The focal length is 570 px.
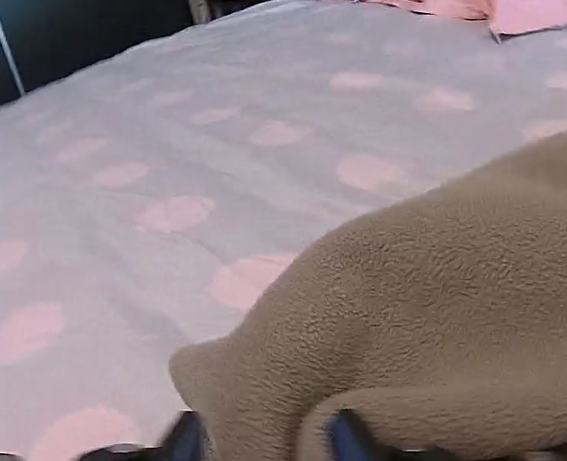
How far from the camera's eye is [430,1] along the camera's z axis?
1.03 meters

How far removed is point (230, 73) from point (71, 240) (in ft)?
1.57

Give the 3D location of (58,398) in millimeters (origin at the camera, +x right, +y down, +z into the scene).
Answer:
(-147, 108, 340)

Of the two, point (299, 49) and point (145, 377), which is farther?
point (299, 49)

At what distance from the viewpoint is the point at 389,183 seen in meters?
0.49

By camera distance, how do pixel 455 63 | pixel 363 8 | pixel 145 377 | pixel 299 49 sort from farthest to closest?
pixel 363 8 → pixel 299 49 → pixel 455 63 → pixel 145 377

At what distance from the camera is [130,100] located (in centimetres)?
90.2

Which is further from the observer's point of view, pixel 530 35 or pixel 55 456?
pixel 530 35

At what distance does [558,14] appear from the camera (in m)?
0.86

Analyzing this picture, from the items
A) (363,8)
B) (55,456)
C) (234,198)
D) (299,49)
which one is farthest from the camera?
(363,8)

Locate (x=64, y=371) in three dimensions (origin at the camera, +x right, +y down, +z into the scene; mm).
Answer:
(-151, 95, 362)

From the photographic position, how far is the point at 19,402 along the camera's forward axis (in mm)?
343

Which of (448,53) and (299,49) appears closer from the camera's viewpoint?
(448,53)

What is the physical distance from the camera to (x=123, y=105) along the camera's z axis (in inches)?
34.56

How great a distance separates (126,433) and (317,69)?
650 mm

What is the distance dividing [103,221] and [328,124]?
0.881ft

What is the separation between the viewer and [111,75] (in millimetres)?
1109

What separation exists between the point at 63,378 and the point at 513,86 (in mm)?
590

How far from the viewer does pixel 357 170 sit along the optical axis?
52.6 centimetres

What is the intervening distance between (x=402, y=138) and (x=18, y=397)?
428 millimetres

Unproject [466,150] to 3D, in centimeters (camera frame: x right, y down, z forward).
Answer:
(17.4, -7.9, 52.3)

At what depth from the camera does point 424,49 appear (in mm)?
833

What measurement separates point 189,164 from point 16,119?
22.86 inches
